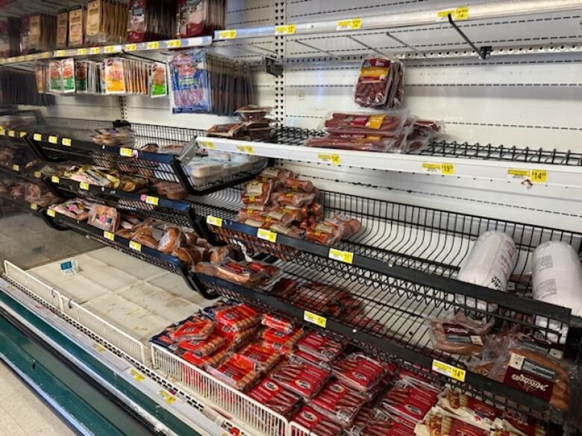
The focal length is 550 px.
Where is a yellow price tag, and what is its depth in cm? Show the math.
Location: (448, 370)
Edge pixels: (433, 364), (464, 377)
Size in pixels = √((464 - 433)² + (377 - 364)²) = 34 px
Physical size ≈ 8.6 cm
Depth = focal length · physical size / size in pixels = 550 · 8.6 / 34 = 139.1 cm
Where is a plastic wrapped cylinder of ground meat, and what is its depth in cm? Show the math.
Location: (488, 267)
Edge pixels: (469, 307), (503, 232)
Size in pixels = √((503 - 469)² + (307 - 232)²) = 82 px
Physical size ≈ 22.5 cm
Depth = focal length · physical size / size in pixels = 550 · 22.5 / 82 = 150.9 cm
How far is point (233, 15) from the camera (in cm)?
230.2
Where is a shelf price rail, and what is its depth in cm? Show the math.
Location: (130, 249)
Edge pixels: (45, 212), (214, 295)
Size in pixels = √((214 - 45)² + (295 - 212)²) = 188 px
Physical size ≈ 74.9 cm
Depth = focal length · physical size / size in pixels = 550 · 74.9 / 188 = 219.1 cm
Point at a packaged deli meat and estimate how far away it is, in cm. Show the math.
Location: (533, 373)
Edge pixels: (501, 355), (569, 393)
Size in pixels = √((569 - 501)² + (393 - 355)²) = 78 px
Physical size ≈ 18.7 cm
Depth = focal length · physical size / size in pixels = 550 · 18.7 / 78 = 131.9 cm
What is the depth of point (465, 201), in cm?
186.5
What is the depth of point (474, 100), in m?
1.776
